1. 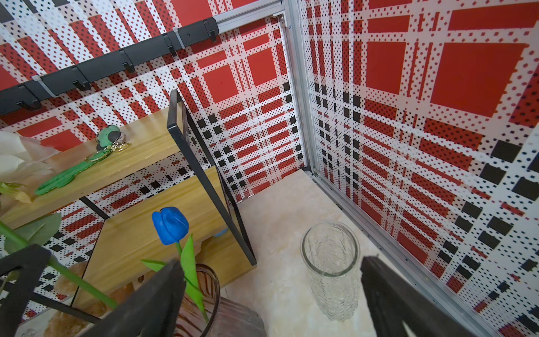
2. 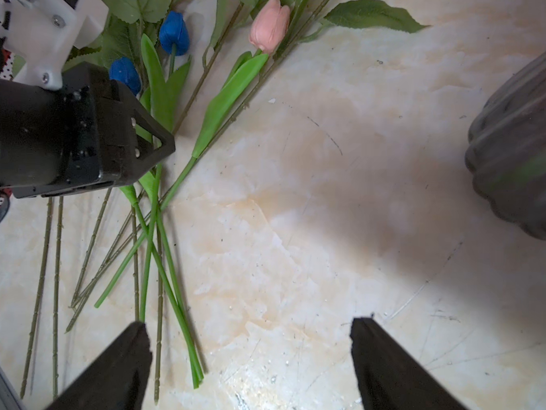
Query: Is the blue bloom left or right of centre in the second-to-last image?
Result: left
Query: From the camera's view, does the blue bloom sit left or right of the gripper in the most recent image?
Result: left
